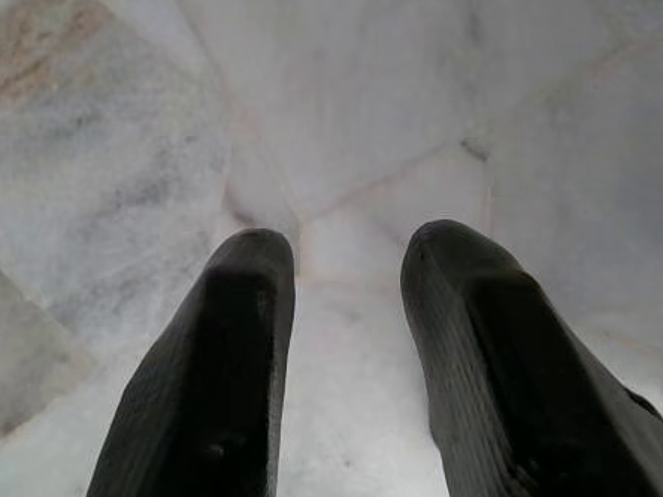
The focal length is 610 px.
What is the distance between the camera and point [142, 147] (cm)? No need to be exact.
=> 69cm
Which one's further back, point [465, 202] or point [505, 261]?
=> point [465, 202]
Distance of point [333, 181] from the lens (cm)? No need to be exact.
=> 66cm
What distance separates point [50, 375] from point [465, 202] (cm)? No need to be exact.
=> 52cm
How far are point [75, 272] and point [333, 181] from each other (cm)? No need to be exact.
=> 32cm
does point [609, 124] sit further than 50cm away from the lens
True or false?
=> true
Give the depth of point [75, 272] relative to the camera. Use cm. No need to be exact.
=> 70cm
